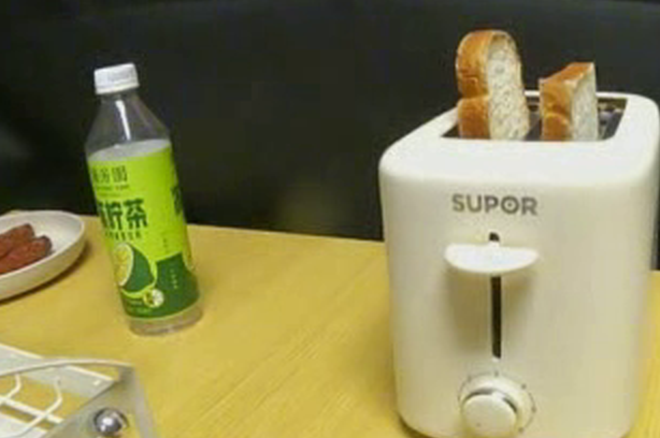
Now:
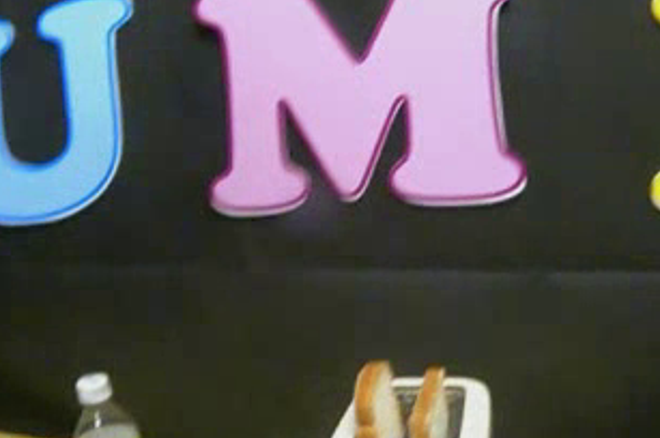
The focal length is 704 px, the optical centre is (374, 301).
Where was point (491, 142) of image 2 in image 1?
out of view
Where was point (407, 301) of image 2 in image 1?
[549, 33]
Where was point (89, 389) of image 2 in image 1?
[108, 78]
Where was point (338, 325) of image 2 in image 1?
hidden
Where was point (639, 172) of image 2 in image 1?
out of view
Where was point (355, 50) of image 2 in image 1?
out of view
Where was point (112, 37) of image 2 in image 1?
out of view
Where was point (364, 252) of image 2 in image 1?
out of view
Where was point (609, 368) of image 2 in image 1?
out of view
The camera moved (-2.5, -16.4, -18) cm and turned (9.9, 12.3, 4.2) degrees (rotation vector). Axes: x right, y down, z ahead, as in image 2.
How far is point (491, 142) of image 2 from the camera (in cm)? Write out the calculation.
Same point in image 1: out of view, so can't triangulate
Estimated depth ≈ 72.5 cm
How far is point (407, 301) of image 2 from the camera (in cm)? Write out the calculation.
Same point in image 1: (549, 33)
Lens distortion: too large to triangulate
Estimated depth ≈ 79.1 cm
